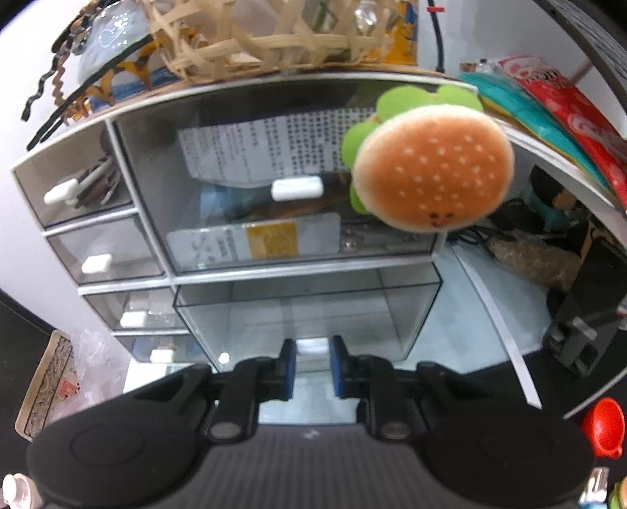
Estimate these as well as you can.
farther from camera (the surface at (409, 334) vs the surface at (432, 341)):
surface at (432, 341)
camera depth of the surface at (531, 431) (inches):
1.9
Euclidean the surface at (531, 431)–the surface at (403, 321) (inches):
4.5
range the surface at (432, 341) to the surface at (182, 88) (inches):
9.1
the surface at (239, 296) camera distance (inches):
6.0
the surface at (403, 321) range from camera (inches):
6.4
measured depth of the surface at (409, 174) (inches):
3.2
